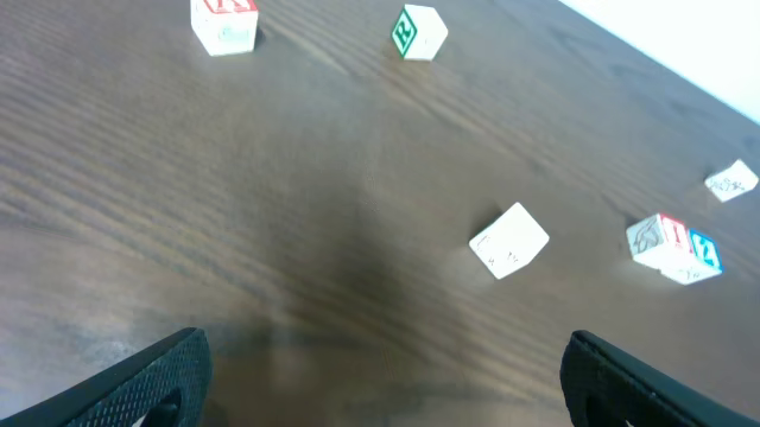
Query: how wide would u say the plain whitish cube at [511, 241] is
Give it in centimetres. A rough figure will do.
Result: 4 cm
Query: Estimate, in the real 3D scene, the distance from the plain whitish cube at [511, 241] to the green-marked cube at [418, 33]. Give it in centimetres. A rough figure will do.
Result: 18 cm
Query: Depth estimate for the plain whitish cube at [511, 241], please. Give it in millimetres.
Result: 230 mm
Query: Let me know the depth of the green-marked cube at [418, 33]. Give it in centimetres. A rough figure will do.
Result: 30 cm
